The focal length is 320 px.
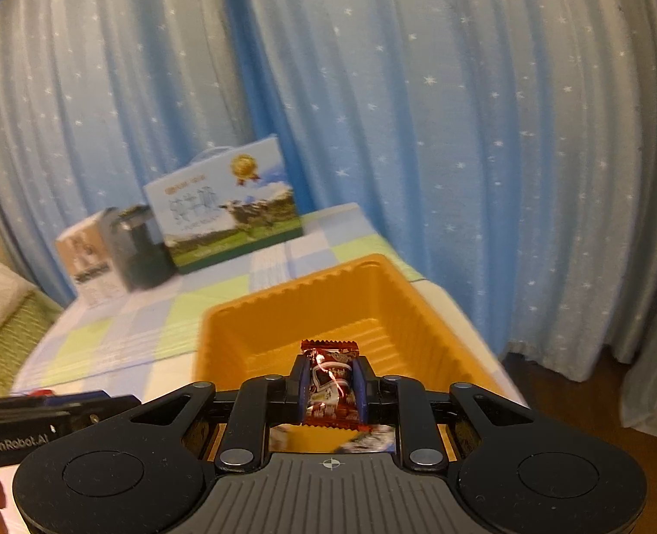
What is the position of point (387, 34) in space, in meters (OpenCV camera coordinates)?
(0.131, -0.526, 0.587)

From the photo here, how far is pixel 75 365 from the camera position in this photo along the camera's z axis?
0.427 metres

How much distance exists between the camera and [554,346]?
36.48 inches

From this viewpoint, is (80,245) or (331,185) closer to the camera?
(80,245)

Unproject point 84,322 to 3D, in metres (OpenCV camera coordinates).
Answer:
(-0.540, 0.113, 0.562)

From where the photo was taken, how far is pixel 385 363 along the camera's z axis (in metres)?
0.308

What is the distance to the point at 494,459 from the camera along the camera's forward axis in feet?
0.165

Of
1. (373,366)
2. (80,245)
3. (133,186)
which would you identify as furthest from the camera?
(133,186)

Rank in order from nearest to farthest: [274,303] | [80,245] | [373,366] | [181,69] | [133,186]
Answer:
[373,366] → [274,303] → [80,245] → [181,69] → [133,186]

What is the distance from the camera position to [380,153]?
2.401 feet

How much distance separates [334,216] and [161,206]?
0.359 meters

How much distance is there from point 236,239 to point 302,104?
34.7 cm

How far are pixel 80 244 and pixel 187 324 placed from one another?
0.367 m

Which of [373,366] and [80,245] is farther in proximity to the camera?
[80,245]

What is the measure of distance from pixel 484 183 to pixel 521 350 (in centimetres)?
70.5

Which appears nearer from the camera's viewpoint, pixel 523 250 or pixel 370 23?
pixel 370 23

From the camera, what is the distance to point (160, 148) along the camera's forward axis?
79.9cm

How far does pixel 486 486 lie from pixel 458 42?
2.629 ft

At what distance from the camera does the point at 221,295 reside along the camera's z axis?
51.0 cm

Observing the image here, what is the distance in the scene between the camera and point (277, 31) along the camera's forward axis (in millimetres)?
588

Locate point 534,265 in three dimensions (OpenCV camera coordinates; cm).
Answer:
(64.1, -1.5, 87.0)

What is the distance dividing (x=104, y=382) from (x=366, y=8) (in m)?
0.874

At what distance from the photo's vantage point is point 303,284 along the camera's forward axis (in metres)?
0.357
